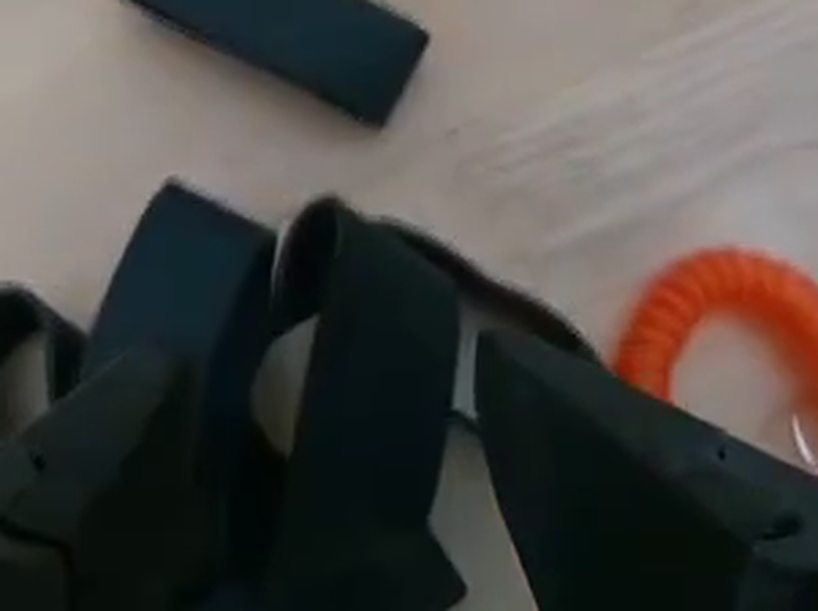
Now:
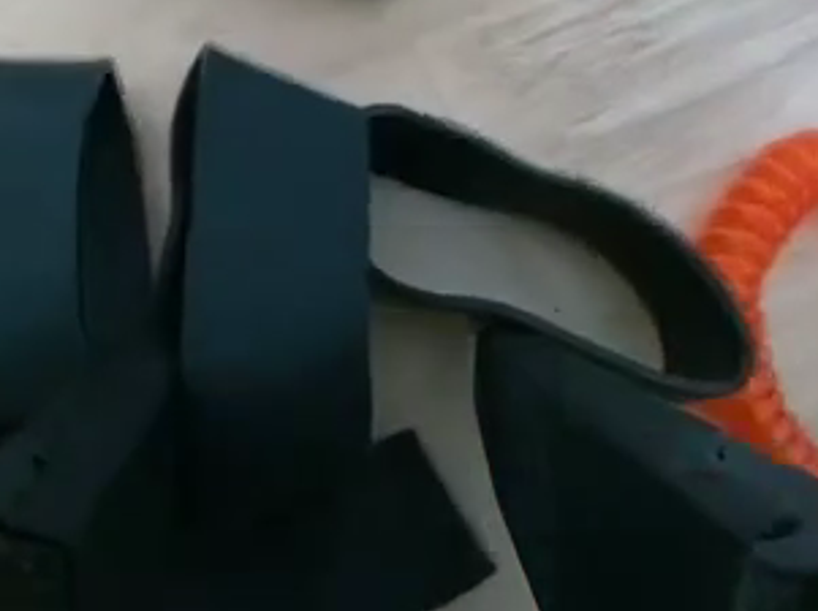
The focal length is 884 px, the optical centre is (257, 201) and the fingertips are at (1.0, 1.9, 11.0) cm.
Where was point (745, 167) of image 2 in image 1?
[658, 276]
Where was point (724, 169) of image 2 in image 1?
[644, 278]
